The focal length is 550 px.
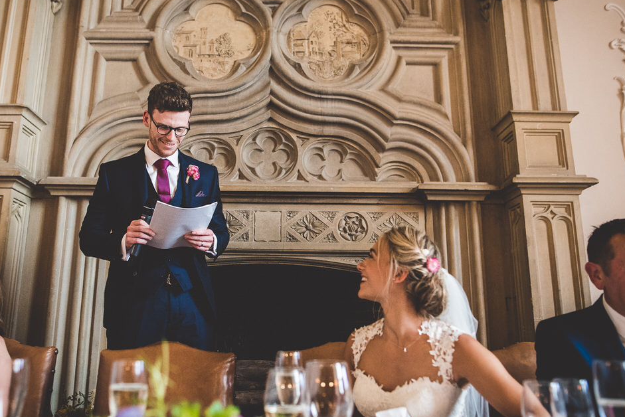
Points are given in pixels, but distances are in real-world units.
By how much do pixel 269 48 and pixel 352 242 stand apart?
140 centimetres

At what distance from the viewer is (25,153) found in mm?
3288

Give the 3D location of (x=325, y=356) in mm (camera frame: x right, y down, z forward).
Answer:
(46, 552, 2090)

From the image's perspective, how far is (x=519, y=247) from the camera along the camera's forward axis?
130 inches

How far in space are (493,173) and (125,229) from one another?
7.54ft

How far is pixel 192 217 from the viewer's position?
2233mm

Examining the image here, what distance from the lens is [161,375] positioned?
96 cm

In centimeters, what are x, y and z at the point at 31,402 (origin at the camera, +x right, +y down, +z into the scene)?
(-99, 69, 193)

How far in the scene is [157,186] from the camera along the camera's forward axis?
97.9 inches

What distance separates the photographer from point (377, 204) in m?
3.52

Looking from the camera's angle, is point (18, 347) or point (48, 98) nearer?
point (18, 347)

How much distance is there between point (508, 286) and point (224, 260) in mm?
1724

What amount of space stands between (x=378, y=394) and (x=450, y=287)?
0.82 metres

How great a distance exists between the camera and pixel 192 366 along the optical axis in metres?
2.02

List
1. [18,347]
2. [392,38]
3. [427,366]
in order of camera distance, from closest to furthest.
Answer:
[427,366] → [18,347] → [392,38]

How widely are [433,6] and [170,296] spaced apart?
2718 mm

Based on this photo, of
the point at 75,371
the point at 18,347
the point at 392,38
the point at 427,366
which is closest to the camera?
the point at 427,366

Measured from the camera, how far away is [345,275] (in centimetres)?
372

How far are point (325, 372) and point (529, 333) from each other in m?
2.42

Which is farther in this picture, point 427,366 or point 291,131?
point 291,131

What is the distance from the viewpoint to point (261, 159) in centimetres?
366

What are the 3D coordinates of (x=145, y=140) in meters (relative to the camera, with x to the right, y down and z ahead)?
(-1.09, -0.45, 3.56)

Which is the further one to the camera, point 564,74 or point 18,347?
point 564,74
